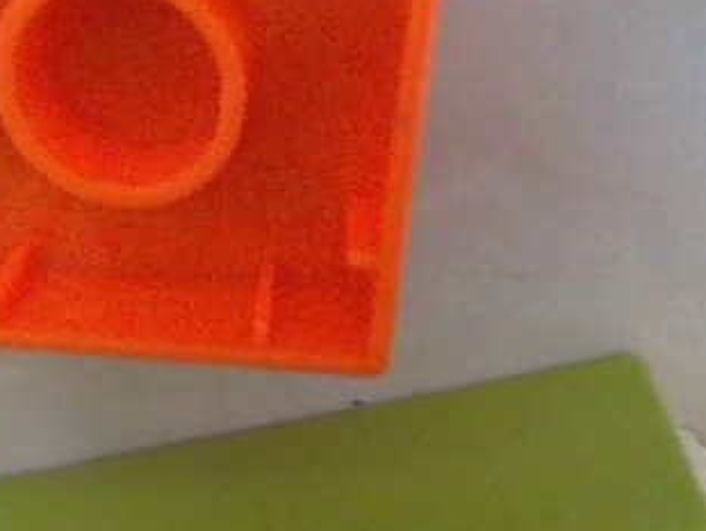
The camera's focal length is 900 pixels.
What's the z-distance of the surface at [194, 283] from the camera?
approx. 2.2 inches
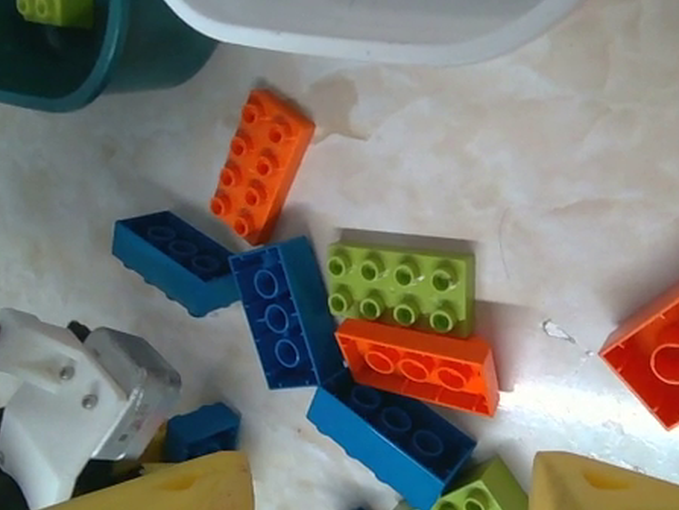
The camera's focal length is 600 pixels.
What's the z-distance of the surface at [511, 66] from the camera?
approx. 8.0 inches
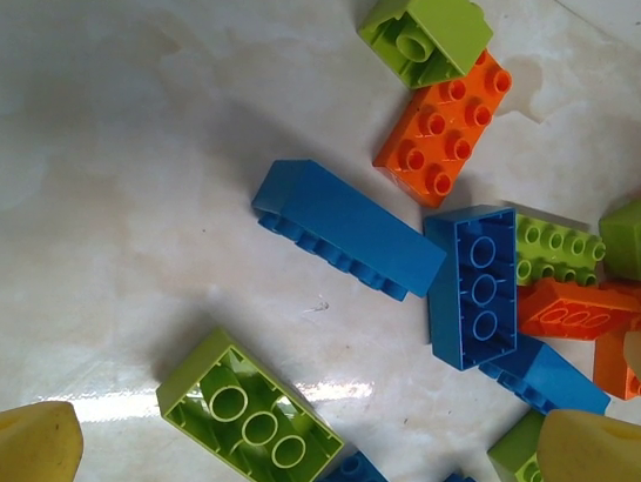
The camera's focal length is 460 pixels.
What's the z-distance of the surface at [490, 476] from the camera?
approx. 9.6 inches
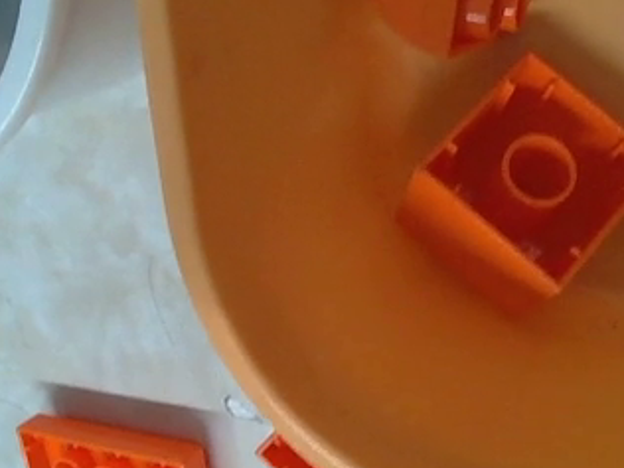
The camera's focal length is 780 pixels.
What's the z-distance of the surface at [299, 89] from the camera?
approx. 5.2 inches
